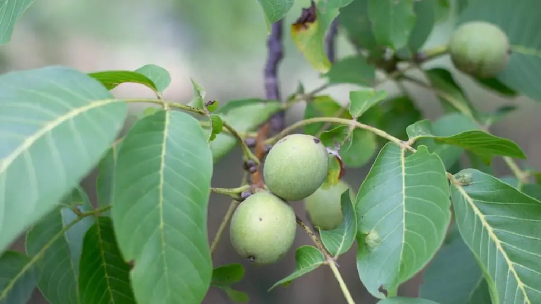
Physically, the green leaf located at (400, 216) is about 9.3 centimeters in length.
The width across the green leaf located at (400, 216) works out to 5.6 centimeters.
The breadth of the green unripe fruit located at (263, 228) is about 4.1 centimeters.
